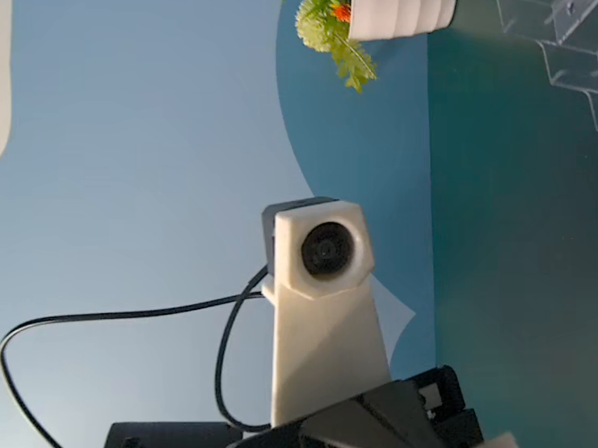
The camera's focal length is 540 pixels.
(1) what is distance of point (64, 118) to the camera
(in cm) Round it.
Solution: 77 cm
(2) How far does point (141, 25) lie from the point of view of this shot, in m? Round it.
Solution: 0.76 m
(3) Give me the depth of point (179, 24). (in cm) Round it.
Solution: 76 cm
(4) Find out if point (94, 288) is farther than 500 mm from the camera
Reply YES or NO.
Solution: YES
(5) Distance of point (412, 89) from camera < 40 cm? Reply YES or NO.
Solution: NO
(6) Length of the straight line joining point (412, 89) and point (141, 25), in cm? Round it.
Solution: 36 cm
